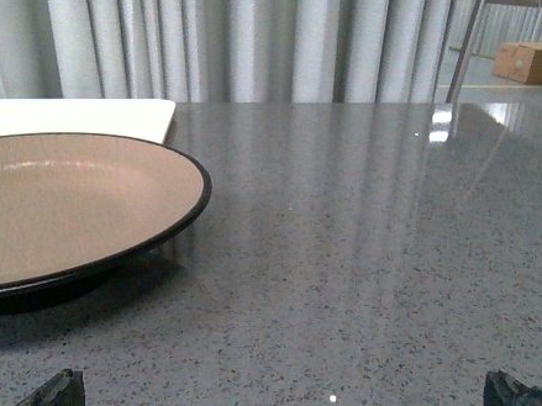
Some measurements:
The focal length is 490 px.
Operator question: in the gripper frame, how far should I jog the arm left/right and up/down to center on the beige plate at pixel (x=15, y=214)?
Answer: left 15.3 cm, then down 5.7 cm
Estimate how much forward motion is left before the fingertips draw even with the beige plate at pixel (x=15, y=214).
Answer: ~22.3 cm
